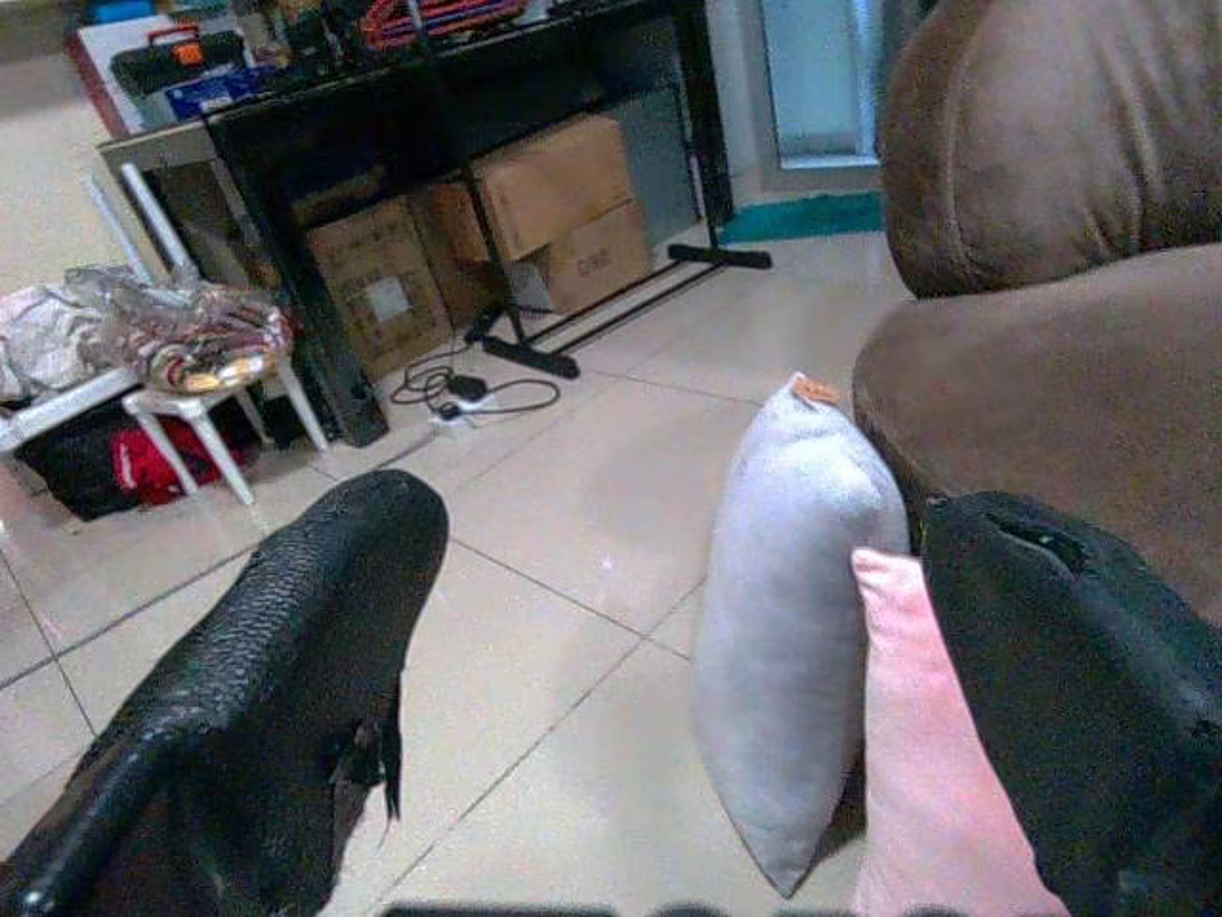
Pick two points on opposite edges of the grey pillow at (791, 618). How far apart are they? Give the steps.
Actual size: about 40.6 cm
Opposite edges: (739, 834), (841, 413)
Size in pixels = sqrt((841 - 739)^2 + (834 - 413)^2) = 433 px
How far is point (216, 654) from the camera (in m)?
0.062
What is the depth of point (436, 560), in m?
0.101
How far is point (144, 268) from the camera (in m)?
1.856
